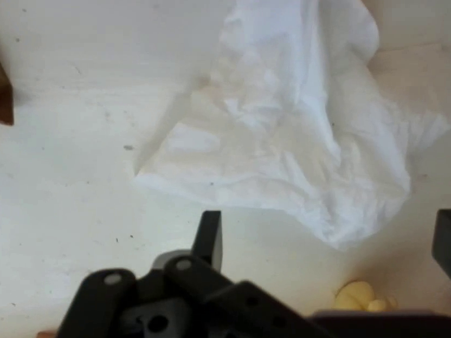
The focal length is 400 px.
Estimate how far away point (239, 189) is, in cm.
26.8
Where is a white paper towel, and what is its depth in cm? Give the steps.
Location: (292, 142)
Opposite edges: (263, 207), (365, 8)
Span in pixels = √((365 - 263)² + (207 - 8)²) = 224 px
Real span ≈ 14.2 cm
Depth = focal length × real span / span in pixels = 400 × 14.2 / 224 = 25.4 cm
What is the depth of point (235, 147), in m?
0.259
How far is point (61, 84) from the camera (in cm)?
22.8
